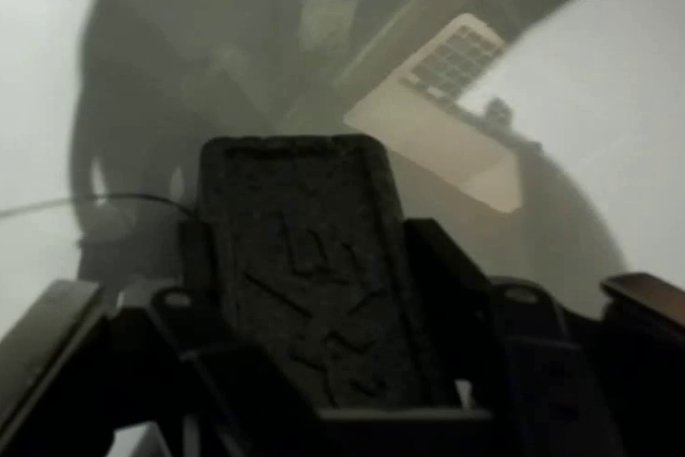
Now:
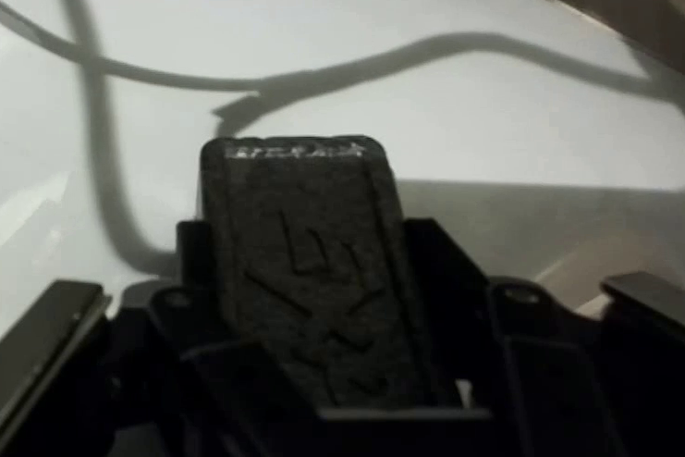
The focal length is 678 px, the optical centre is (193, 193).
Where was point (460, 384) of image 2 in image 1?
on the gripper
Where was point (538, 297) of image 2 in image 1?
on the gripper
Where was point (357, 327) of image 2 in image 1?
moved
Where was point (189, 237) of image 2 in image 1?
on the gripper
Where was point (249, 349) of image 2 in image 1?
on the gripper
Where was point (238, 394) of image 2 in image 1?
on the gripper
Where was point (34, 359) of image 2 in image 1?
on the gripper
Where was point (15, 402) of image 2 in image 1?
on the gripper
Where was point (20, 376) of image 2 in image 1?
on the gripper
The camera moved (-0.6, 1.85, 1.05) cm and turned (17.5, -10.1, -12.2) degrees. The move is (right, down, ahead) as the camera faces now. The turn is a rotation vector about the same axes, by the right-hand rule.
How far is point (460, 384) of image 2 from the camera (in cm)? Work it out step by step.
Same point in image 1: it moves with the camera, so can't triangulate
Estimated depth ≈ 13.8 cm
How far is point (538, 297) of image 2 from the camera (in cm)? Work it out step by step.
Same point in image 1: it moves with the camera, so can't triangulate
Estimated depth ≈ 12.6 cm
